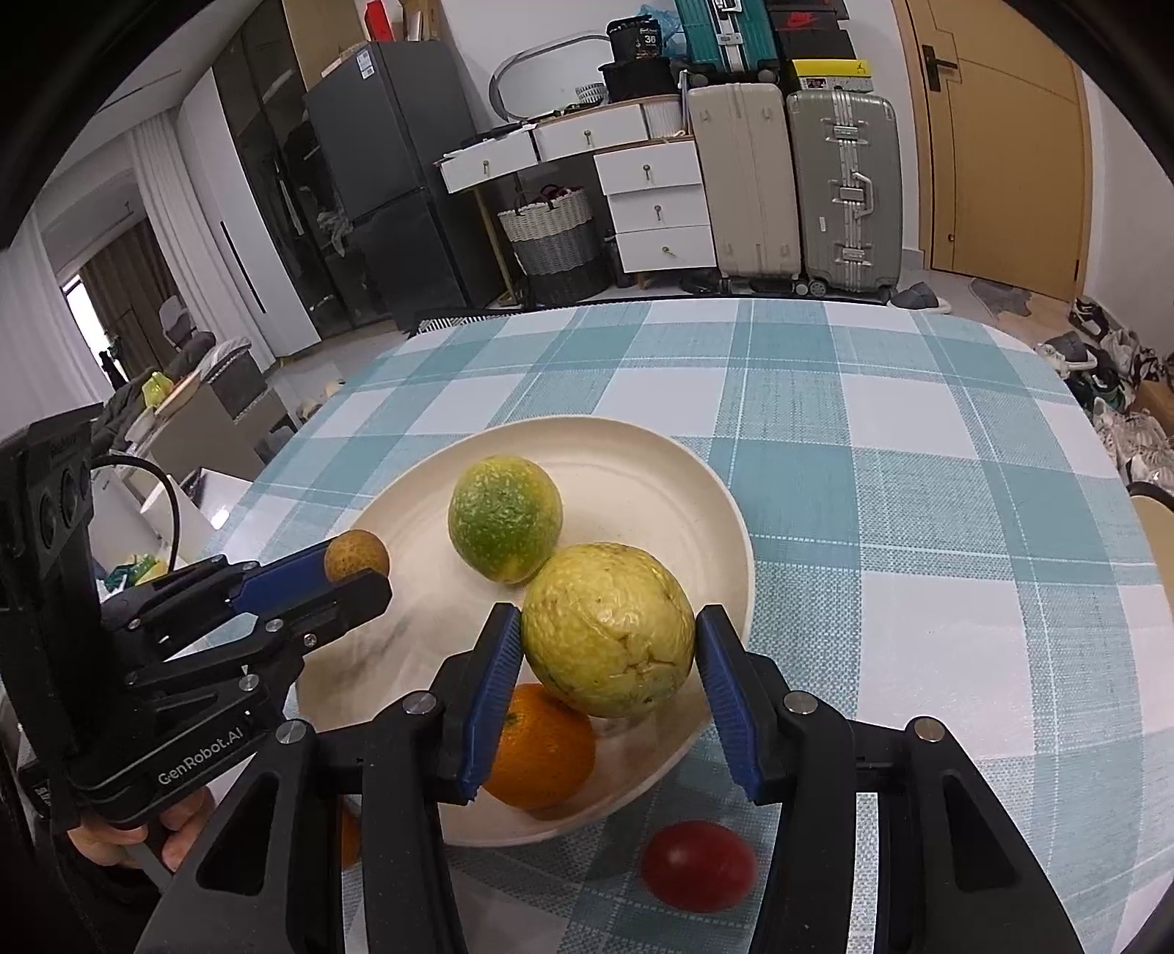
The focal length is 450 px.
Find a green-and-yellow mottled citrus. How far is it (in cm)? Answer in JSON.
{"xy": [507, 505], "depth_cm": 16.2}
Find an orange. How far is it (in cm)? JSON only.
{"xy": [544, 763], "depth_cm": 10.7}
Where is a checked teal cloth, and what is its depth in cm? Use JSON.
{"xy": [952, 555], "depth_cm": 14.8}
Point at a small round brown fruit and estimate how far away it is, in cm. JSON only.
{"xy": [352, 551], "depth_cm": 15.3}
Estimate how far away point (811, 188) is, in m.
1.015
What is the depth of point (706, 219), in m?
1.243
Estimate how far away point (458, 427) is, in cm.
30.0
